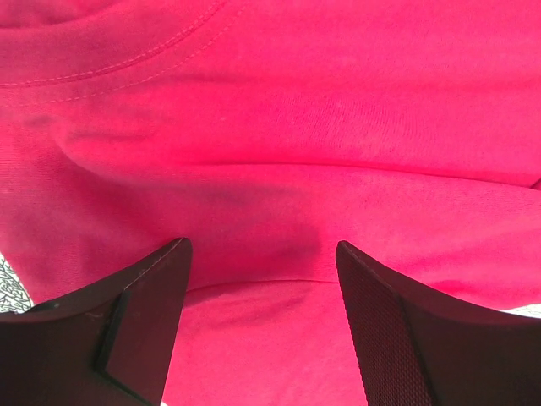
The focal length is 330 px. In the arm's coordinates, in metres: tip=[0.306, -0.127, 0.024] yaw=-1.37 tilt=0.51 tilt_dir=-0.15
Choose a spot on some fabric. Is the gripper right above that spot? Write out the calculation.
Fabric: pixel (267, 131)
Where the gripper would land: (259, 241)
Offset right in the picture ~ 0.004 m
Offset up in the picture ~ 0.050 m
Picture right, in the arm's axes = (cos(yaw), sin(yaw)) = (cos(-1.37), sin(-1.37)) = (0.199, -0.980)
Picture up, in the arm's axes = (-sin(yaw), cos(yaw)) = (0.980, 0.199)
Move = offset right * picture right + offset up * picture up = 0.004 * (0.199, -0.980) + 0.050 * (0.980, 0.199) = (0.050, 0.006) m
Goal = tip + move = (0.306, -0.127) + (0.050, 0.006) = (0.356, -0.121) m
Distance to move = sqrt(0.050**2 + 0.006**2) = 0.050 m
Lined up (within 0.02 m)? 0.050 >= 0.02, so no
